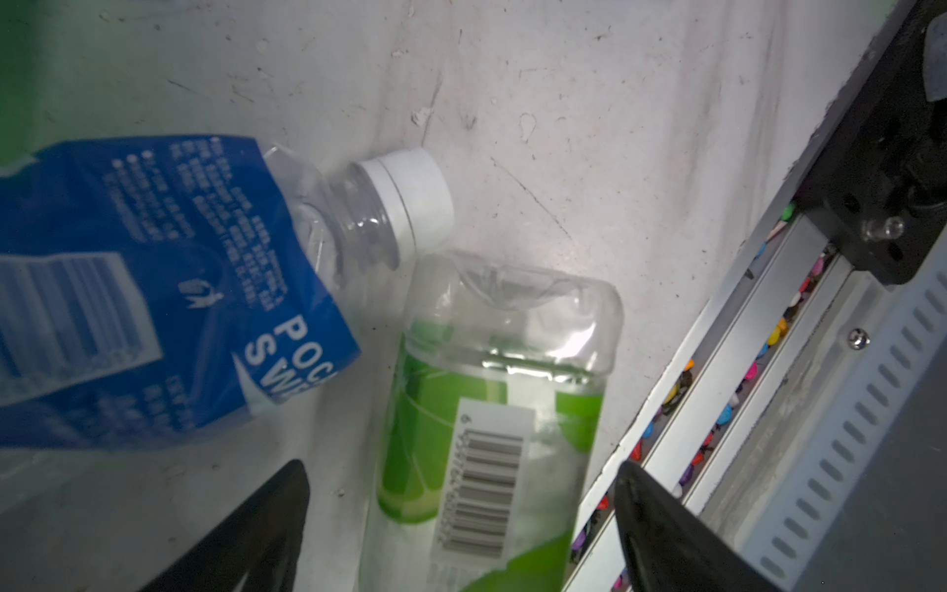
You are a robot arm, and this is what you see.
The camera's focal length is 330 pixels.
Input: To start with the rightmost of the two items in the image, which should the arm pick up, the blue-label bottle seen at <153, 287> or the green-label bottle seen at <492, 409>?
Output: The green-label bottle.
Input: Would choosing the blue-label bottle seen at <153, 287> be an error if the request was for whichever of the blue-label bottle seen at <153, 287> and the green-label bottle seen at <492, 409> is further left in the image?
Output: No.
